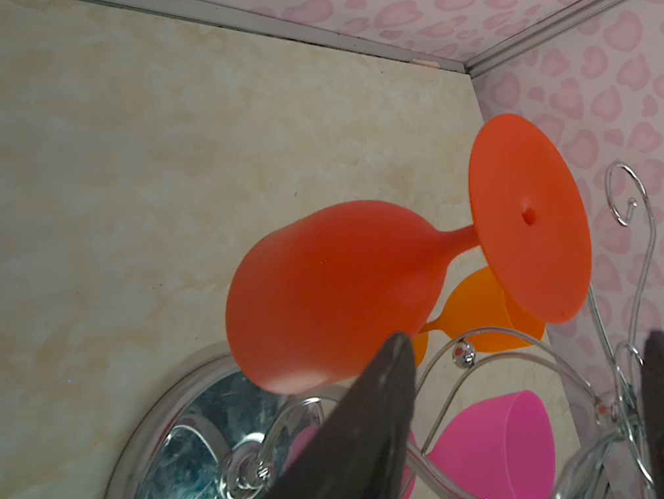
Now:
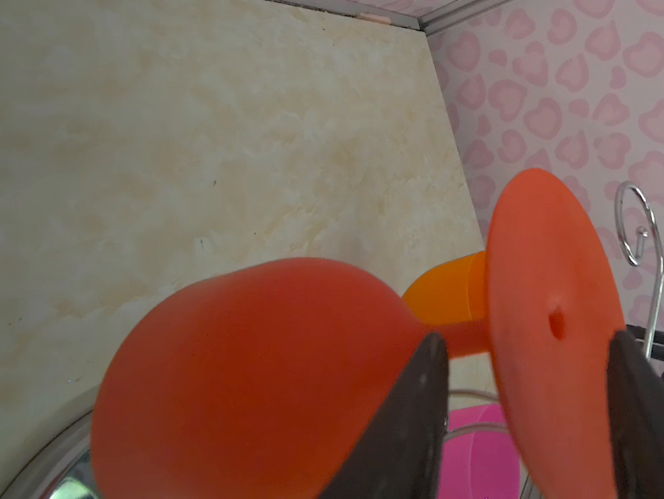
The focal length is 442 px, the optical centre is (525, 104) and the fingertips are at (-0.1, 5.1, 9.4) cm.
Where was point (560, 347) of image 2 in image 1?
[532, 231]
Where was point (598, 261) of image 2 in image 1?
[563, 177]
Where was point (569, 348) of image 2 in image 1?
[538, 234]
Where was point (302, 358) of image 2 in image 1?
[361, 259]
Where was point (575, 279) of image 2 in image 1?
[544, 189]
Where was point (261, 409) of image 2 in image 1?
[334, 292]
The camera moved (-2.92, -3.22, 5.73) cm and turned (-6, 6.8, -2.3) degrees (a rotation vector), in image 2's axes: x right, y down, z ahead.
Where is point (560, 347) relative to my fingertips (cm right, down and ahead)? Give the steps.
In image 1: (532, 231)
Lens distortion: small
Corrected for the turn = (532, 231) rotated by (6, -6.8, 2.3) degrees = (476, 182)
Shift in y = 182 - 347 = -165 px
Pixels from centre = 182 - 104 = 78 px
Depth = (focal length × move down - pixels from centre × move ahead) / shift = (442 × (-3.22) - 78 × 5.73) / (-165) = (-1423.24 - 446.94) / (-165) = -1870.18 / (-165) = 11.3 cm
Right of the camera ≈ 0.9 cm
Down from the camera ≈ 5.8 cm
Offset = (right, down, depth) - fingertips = (0.9, 5.8, 11.3) - (-0.1, 5.1, 9.4) = (1.0, 0.7, 1.9) cm
If I closed now, would that point be between the fingertips? maybe
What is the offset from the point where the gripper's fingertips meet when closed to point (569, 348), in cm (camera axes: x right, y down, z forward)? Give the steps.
In image 1: (538, 234)
Lens distortion: small
Corrected for the turn = (538, 234) rotated by (6, -6.8, 2.3) degrees = (482, 185)
Shift in y = 185 - 348 = -163 px
Pixels from centre = 185 - 104 = 81 px
Depth = (focal length × move down - pixels from centre × move ahead) / shift = (442 × (-3.22) - 81 × 5.73) / (-163) = (-1423.24 - 464.13) / (-163) = -1887.37 / (-163) = 11.6 cm
Right of the camera ≈ 1.1 cm
Down from the camera ≈ 6.0 cm
Offset = (right, down, depth) - fingertips = (1.1, 6.0, 11.6) - (-0.1, 5.1, 9.4) = (1.2, 0.9, 2.2) cm
If I closed now, would that point be between the fingertips? maybe
